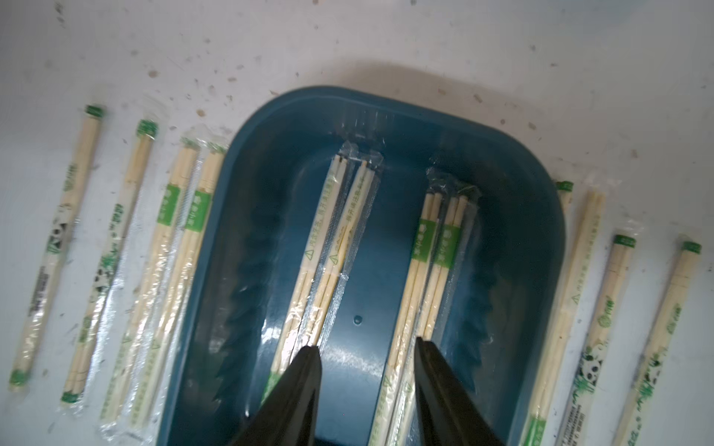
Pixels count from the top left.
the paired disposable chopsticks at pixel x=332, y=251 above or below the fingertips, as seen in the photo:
above
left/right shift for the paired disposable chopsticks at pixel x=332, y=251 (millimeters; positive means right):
-23
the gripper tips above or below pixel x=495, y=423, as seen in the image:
above
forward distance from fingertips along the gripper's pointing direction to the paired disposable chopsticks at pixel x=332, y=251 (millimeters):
90
